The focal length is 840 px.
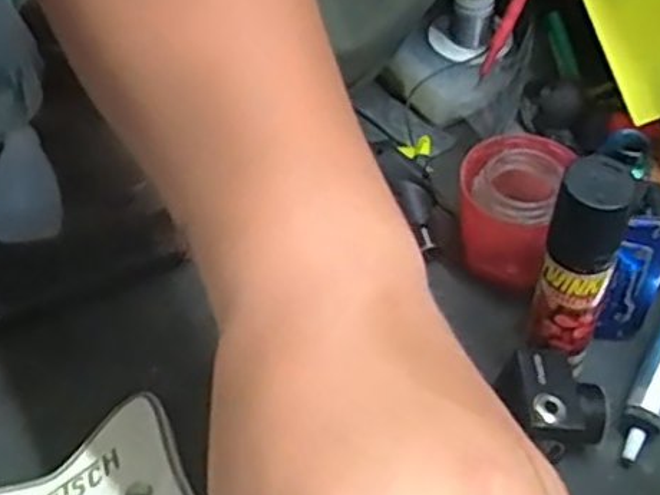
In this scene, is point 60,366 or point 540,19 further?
point 540,19

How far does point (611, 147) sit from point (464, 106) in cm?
18.7

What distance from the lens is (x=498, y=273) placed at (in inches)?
17.48

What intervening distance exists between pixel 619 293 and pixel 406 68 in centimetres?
21.6

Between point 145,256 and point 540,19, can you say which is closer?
point 145,256

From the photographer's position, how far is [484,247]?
440mm

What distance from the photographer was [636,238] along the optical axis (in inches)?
14.01

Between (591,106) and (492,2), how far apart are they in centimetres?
8.5

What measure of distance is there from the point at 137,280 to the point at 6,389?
3.08 inches

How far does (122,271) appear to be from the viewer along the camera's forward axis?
1.483 ft

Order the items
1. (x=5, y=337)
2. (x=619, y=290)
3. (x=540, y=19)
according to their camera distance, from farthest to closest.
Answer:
(x=540, y=19) > (x=5, y=337) > (x=619, y=290)

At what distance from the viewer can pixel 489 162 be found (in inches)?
17.00

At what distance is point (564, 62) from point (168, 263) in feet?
0.877

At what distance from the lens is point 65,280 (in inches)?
17.95

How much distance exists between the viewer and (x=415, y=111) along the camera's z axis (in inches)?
20.50

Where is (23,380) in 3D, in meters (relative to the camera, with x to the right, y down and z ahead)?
(-0.142, 0.062, 0.411)

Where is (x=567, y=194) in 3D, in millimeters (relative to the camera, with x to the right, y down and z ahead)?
(89, -20, 308)

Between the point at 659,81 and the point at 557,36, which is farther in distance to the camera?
the point at 557,36

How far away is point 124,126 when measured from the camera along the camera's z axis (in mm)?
302

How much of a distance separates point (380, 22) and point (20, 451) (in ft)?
0.937

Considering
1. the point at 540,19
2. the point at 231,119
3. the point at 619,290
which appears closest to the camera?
the point at 231,119

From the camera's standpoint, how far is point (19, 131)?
18.91 inches

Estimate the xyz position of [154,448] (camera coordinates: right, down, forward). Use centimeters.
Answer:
(-6.7, 7.7, 33.7)
